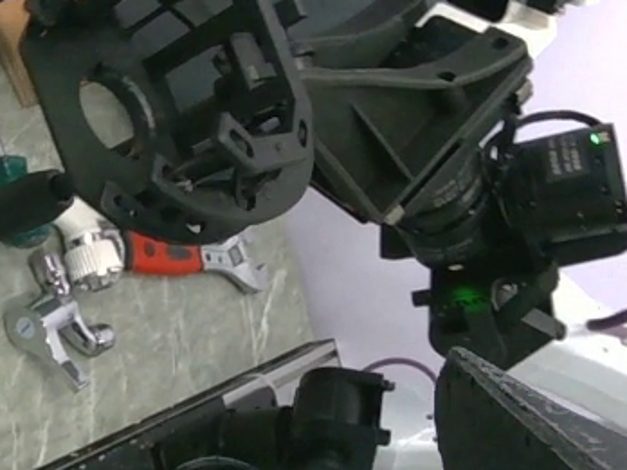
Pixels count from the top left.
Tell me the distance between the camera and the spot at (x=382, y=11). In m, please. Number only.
0.375
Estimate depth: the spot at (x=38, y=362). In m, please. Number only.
0.501
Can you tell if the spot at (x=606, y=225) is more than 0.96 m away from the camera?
nope
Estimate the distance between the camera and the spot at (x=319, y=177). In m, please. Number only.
0.323
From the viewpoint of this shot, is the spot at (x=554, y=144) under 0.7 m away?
yep
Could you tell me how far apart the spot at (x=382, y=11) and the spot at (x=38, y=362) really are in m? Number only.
0.314
